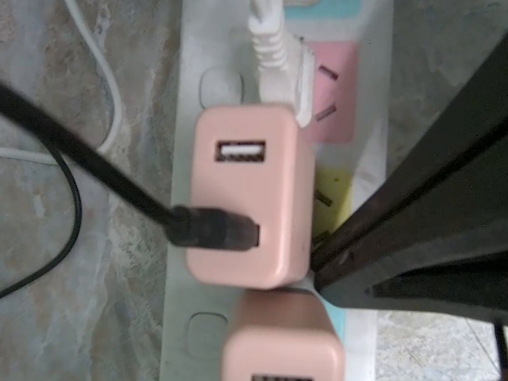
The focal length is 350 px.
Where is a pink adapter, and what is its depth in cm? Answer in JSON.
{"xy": [252, 157], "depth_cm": 8.7}
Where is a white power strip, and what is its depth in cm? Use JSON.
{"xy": [347, 25], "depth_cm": 13.2}
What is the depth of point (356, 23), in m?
0.132
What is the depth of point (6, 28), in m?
0.170
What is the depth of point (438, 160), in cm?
8.0
